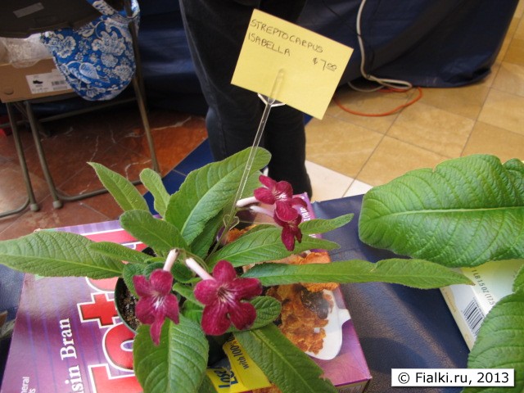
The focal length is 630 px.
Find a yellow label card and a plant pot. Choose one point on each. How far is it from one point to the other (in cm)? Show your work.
Yellow label card: pixel (290, 64), depth: about 37.2 cm
Plant pot: pixel (134, 323), depth: about 41.5 cm
Gap in the image plane: about 19.1 cm
Depth gap = 41.5 - 37.2 = 4.3 cm
Distance = sqrt(gap in the image plane^2 + depth gap^2) = sqrt(19.1^2 + 4.3^2) = 19.6 cm
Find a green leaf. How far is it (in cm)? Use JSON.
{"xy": [360, 273], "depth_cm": 39.5}
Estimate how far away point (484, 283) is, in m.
0.454
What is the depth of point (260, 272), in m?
0.420
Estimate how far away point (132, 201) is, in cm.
44.4
